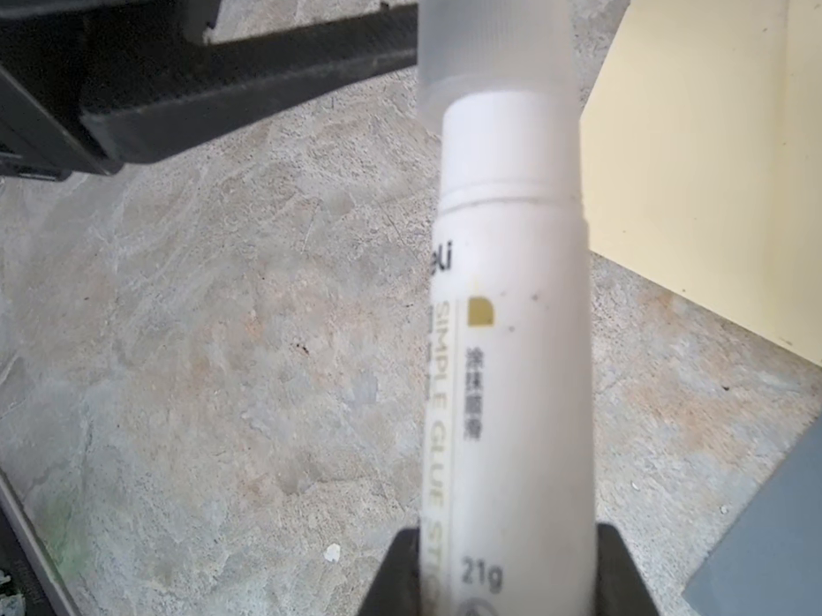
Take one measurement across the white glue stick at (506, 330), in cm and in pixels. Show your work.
Real size ≈ 2.1 cm
Edges: (430, 330), (591, 330)
Apparent size = 591 − 430 = 161 px
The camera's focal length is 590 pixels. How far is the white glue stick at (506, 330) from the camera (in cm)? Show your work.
Distance from the camera = focal length × real size / apparent size = 590 × 2.1 / 161 = 7.7 cm
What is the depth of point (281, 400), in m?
0.284
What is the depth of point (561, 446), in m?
0.073
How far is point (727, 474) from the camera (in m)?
0.187
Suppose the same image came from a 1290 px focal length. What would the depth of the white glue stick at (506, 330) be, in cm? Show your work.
Distance from the camera = focal length × real size / apparent size = 1290 × 2.1 / 161 = 16.8 cm
